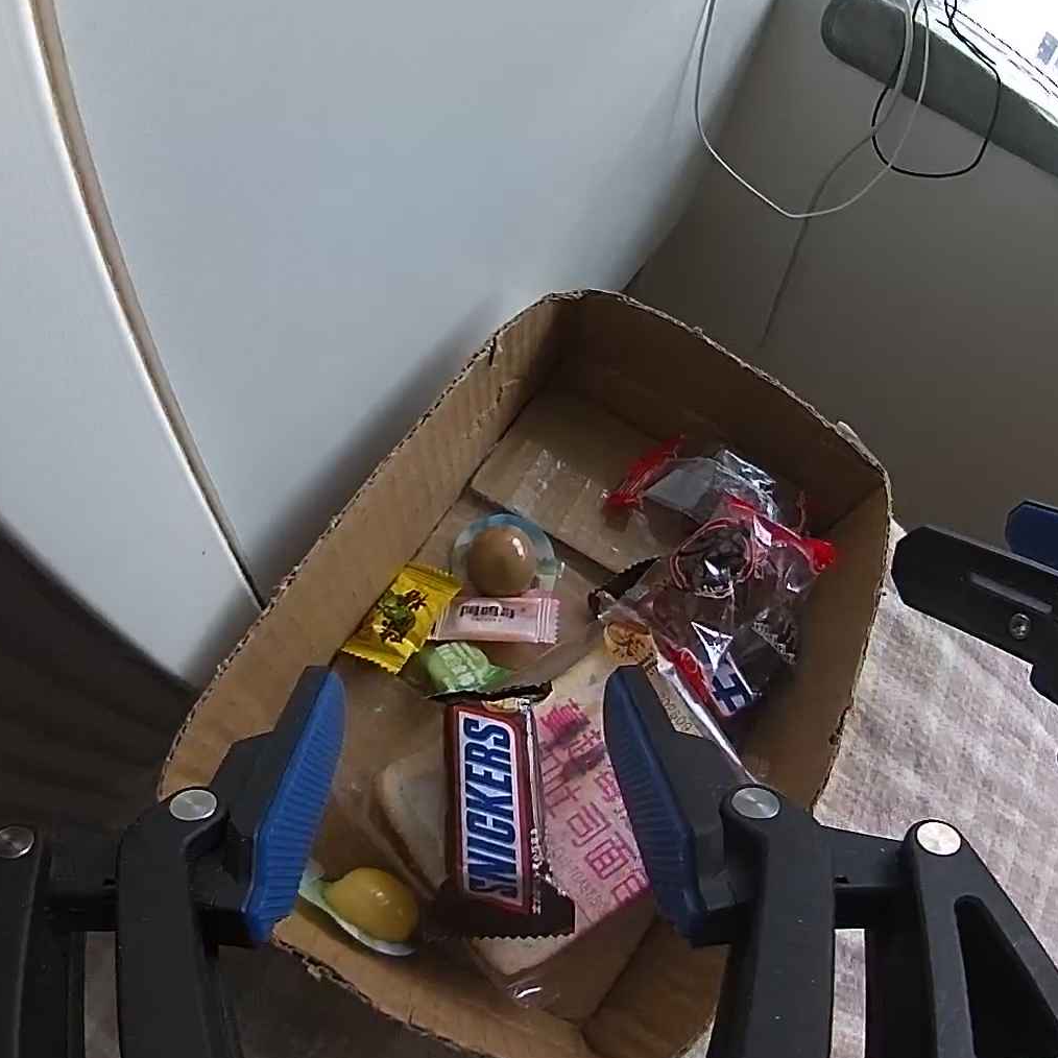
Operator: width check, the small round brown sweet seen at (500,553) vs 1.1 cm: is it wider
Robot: Yes.
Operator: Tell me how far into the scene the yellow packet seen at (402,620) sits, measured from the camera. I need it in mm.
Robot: 230 mm.
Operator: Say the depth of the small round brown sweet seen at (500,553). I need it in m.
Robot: 0.243 m.
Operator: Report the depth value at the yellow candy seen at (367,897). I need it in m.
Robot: 0.168 m.
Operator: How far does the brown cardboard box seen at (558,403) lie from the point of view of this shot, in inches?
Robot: 11.7 in.
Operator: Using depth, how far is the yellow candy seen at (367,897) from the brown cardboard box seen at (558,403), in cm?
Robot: 22.5 cm.
